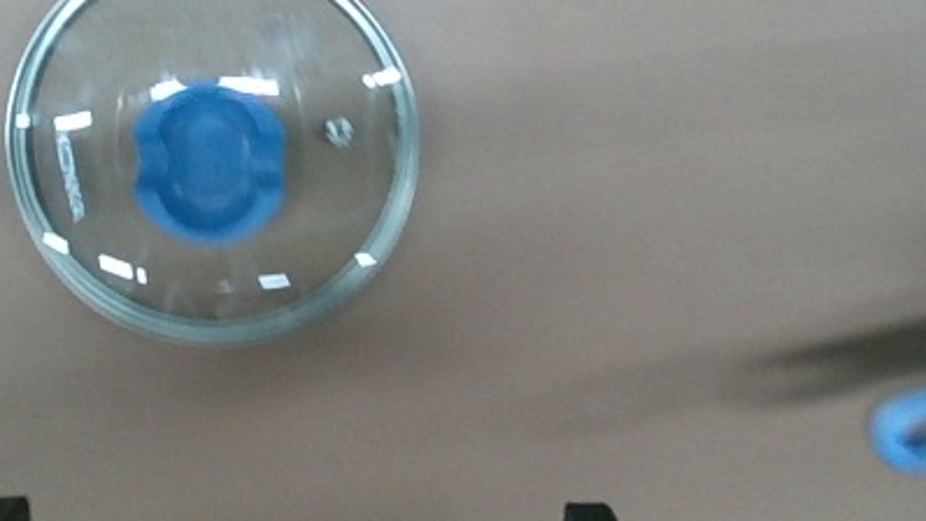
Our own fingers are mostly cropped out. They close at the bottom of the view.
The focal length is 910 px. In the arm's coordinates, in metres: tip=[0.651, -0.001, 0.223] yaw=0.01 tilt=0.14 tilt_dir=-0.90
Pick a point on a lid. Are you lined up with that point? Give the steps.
Lid: pixel (212, 163)
Going straight down, the gripper lands at: (288, 216)
Gap right in the picture: about -0.028 m
Gap up in the picture: about 0.033 m
Picture right, in the arm's axes = (cos(yaw), sin(yaw)) = (cos(0.01), sin(0.01)) = (1.000, 0.010)
Picture up, in the arm's axes = (-sin(yaw), cos(yaw)) = (-0.010, 1.000)
Move = gap right * picture right + gap up * picture up = -0.028 * (1.000, 0.010) + 0.033 * (-0.010, 1.000) = (-0.028, 0.033) m
Goal = tip + move = (0.651, -0.001) + (-0.028, 0.033) = (0.623, 0.032) m
Length of the move = sqrt((-0.028)^2 + 0.033^2) = 0.043 m
Lined up (within 0.02 m)? 0.043 >= 0.02, so no
